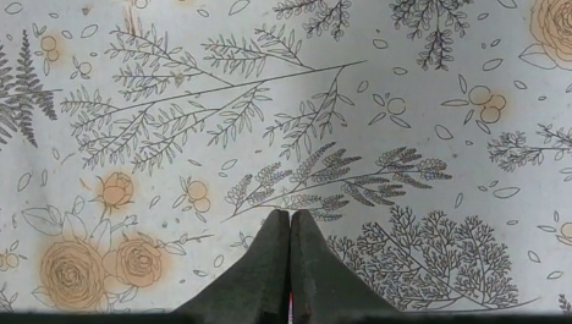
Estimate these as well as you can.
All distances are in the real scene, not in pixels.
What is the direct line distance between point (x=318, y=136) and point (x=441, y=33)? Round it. 7 cm
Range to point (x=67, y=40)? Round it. 27 cm
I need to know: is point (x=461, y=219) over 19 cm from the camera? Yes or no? yes
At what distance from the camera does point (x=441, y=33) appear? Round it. 23 cm
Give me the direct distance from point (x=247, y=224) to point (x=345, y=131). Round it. 7 cm
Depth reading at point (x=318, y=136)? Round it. 25 cm
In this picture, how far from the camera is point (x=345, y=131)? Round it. 25 cm
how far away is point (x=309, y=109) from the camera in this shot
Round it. 25 cm
